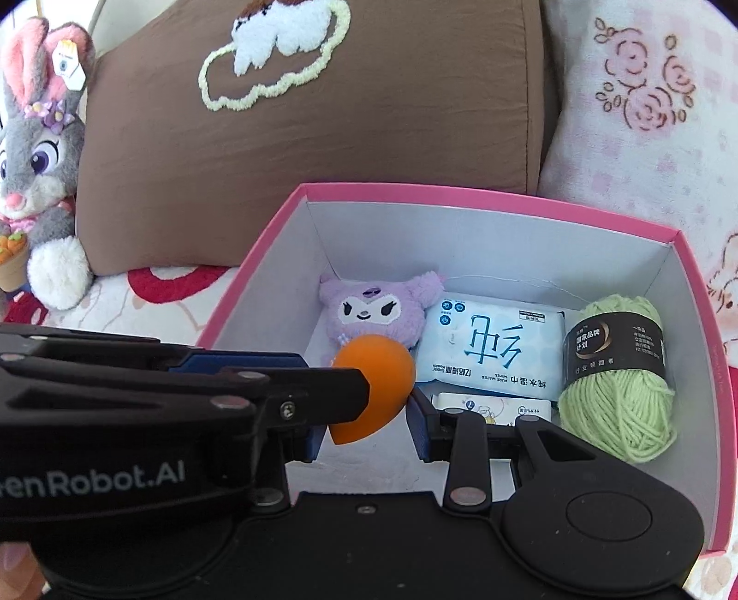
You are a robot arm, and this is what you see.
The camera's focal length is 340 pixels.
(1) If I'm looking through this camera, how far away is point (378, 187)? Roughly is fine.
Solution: About 22 centimetres
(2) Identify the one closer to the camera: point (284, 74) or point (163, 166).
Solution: Point (284, 74)
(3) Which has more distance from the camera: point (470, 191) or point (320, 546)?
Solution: Point (470, 191)
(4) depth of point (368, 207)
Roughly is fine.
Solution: About 24 centimetres
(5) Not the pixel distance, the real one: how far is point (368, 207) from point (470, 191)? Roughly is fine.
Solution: About 7 centimetres
